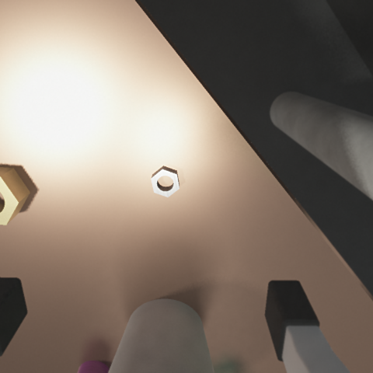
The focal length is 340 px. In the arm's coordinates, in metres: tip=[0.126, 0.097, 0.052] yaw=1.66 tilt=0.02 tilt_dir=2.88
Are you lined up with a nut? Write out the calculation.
Nut: pixel (161, 188)
Going straight down, the gripper lands at: (165, 171)
Error right in the image ≈ -0.003 m
Error up in the image ≈ -0.012 m
Image right, in the arm's axes = (cos(yaw), sin(yaw)) = (cos(1.66), sin(1.66)) = (-0.089, 0.996)
Image up, in the arm's axes = (-sin(yaw), cos(yaw)) = (-0.996, -0.089)
Move = error right × image right + error up × image up = -0.003 × (-0.089, 0.996) + (-0.012) × (-0.996, -0.089) = (0.012, -0.002) m
Target = tip + move = (0.126, 0.097) + (0.012, -0.002) = (0.138, 0.095) m
Distance to move = √(0.012² + (-0.002)²) = 0.012 m
Lined up (within 0.02 m)? 0.012 < 0.02, so yes
